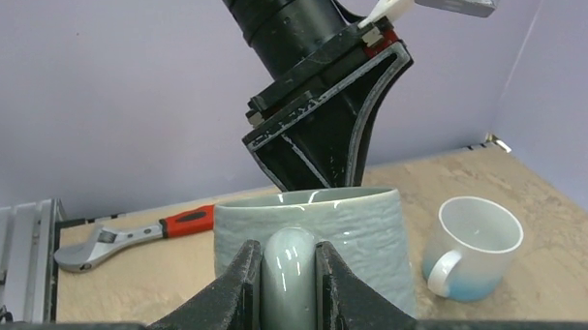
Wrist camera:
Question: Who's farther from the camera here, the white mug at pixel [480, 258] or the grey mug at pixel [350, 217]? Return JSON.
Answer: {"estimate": "white mug"}

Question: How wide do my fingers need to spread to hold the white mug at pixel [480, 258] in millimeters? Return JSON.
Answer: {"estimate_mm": 80}

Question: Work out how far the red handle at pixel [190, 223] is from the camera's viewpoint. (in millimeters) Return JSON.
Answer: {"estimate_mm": 526}

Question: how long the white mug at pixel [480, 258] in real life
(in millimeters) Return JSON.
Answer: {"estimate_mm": 117}

